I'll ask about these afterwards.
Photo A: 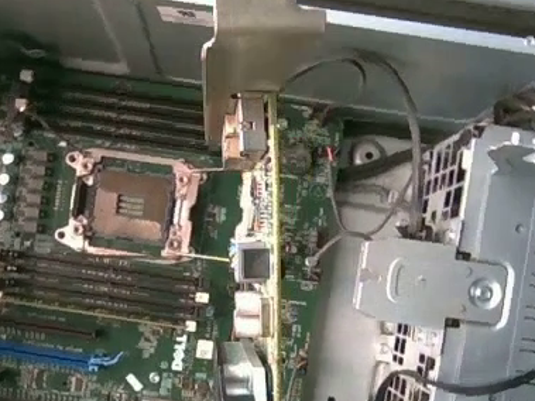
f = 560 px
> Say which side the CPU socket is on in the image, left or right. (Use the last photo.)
Left
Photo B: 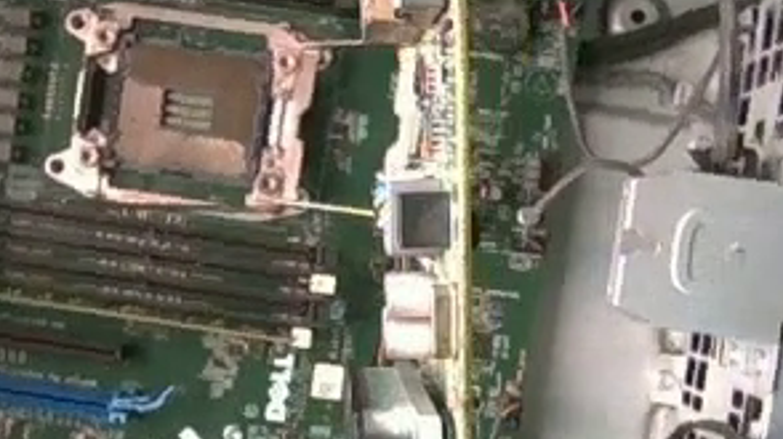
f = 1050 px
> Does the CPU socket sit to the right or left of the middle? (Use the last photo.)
Left
